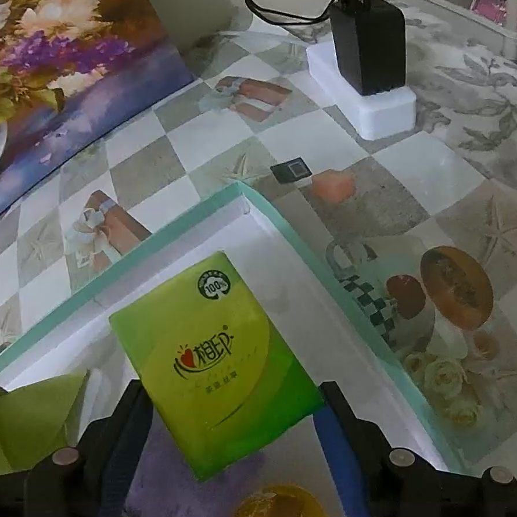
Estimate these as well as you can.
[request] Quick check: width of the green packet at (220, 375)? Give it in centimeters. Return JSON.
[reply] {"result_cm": 4.5}
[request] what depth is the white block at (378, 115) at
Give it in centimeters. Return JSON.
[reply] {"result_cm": 21.3}
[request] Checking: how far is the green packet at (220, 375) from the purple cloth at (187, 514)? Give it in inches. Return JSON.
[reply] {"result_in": 3.8}
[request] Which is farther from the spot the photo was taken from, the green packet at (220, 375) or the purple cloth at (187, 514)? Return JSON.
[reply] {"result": "purple cloth"}
